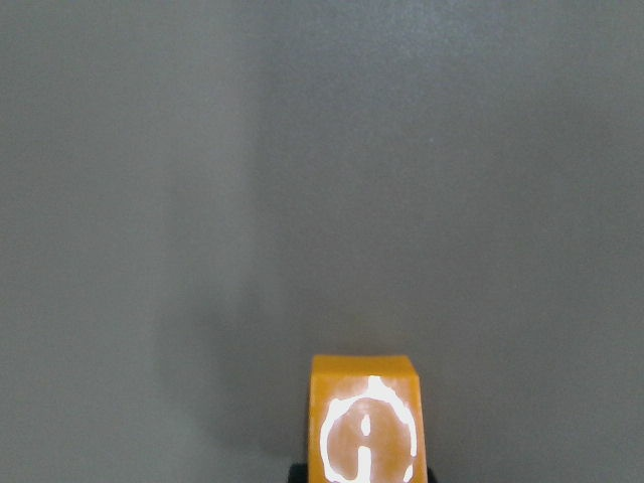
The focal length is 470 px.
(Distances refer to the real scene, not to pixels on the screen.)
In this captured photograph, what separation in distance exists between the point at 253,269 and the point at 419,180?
0.063m

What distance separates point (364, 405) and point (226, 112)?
10.2cm

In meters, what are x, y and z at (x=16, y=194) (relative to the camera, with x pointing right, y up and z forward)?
(-0.107, 0.016, 0.163)

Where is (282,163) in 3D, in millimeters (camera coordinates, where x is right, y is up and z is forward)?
(-14, 25, 155)

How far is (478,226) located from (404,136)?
0.038m

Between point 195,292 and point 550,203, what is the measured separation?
121mm

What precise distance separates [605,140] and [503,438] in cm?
10.2

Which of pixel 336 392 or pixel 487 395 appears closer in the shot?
pixel 336 392

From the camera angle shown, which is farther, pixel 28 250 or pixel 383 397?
pixel 28 250

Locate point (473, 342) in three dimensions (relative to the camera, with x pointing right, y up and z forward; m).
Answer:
(0.049, -0.034, 0.153)

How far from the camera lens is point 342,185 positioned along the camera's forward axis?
15.4 cm

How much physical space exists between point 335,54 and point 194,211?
0.230 ft

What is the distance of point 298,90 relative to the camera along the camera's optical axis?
0.503ft

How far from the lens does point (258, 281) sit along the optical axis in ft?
0.516

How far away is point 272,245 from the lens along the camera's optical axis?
15.6cm

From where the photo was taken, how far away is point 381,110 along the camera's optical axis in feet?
0.498

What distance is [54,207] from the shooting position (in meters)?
0.162

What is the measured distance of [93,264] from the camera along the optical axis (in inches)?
6.36

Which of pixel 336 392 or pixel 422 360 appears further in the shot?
pixel 422 360

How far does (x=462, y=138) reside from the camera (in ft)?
0.493

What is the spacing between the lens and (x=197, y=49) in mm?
155
